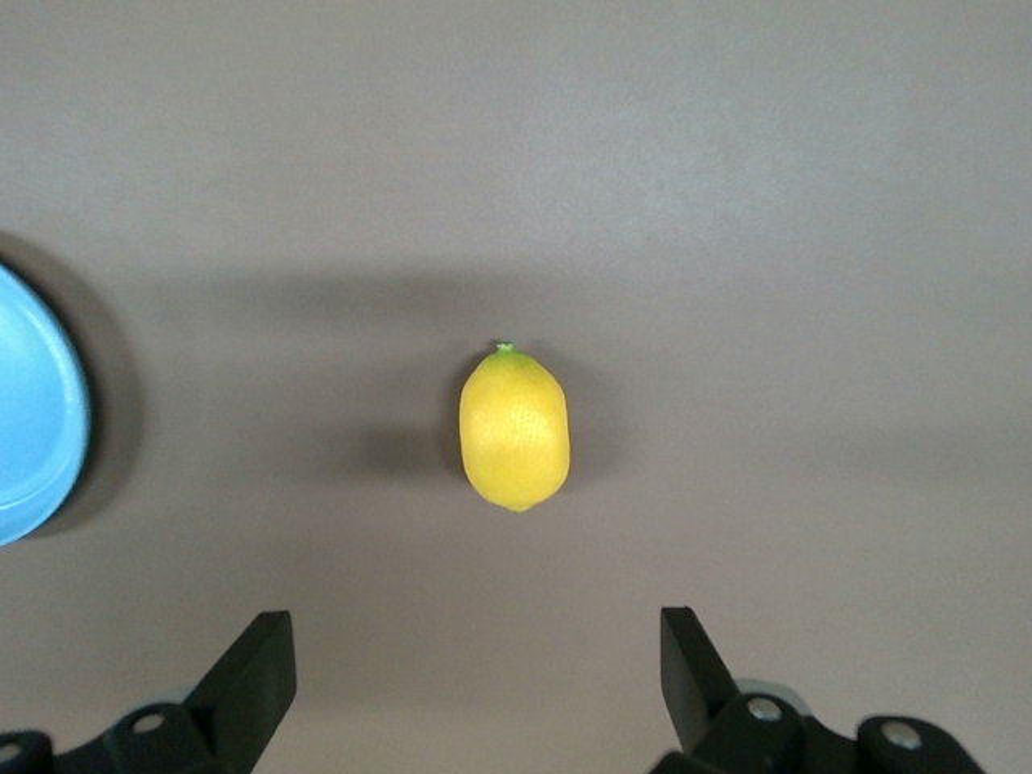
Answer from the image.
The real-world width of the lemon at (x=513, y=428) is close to 2.2 inches.
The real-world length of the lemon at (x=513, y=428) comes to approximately 3.5 inches.
